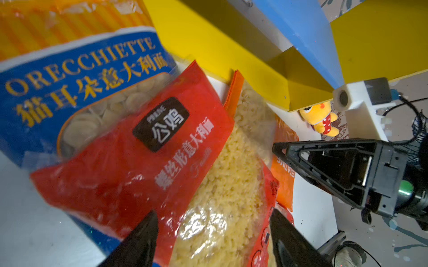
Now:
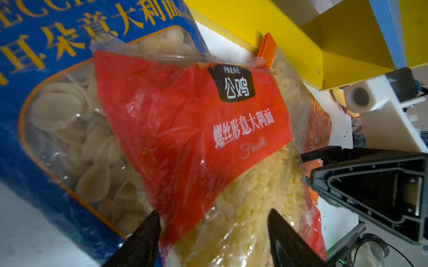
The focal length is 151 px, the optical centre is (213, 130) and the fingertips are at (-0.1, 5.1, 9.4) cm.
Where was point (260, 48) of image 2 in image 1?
[232, 81]
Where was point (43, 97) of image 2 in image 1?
[73, 124]
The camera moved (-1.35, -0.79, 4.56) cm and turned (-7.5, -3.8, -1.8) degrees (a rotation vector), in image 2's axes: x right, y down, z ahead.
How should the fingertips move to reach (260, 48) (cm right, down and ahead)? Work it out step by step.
Same point in image 1: (232, 81)
Lens distortion: small, but non-square pixels can throw off triangulation
Estimated depth ≈ 22.9 cm
Right of the camera ≈ 7.3 cm
Down from the camera ≈ -11.7 cm
From the fingertips = (right, down, depth) - fingertips = (7.3, -11.7, 22.9) - (-0.1, 5.1, 9.4) = (7.4, -16.8, 13.5) cm
Would the fingertips close on that exact spot? no
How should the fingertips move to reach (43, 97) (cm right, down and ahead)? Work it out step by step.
Same point in image 1: (73, 124)
Lens distortion: small
Corrected for the turn = (73, 124) rotated by (7.5, 3.8, 1.8) degrees = (89, 101)
Disparity in x = 89 - 43 = 46 px
Pixels from centre = 89 - 213 = -124 px
Depth = (focal length × move right - pixels from centre × move ahead) / disparity = (151 × (-1.35) - (-124) × 4.56) / 46 = (-203.85 - (-565.44)) / 46 = 361.59 / 46 = 7.9 cm
Right of the camera = (x - centre x) × depth / focal length = (43 - 213) × 7.9 / 151 = -8.9 cm
Down from the camera = (y - centre y) × depth / focal length = (97 - 130) × 7.9 / 151 = -1.7 cm
From the fingertips = (right, down, depth) - fingertips = (-8.9, -1.7, 7.9) - (-0.1, 5.1, 9.4) = (-8.8, -6.8, -1.5) cm
Would the fingertips close on that exact spot? no
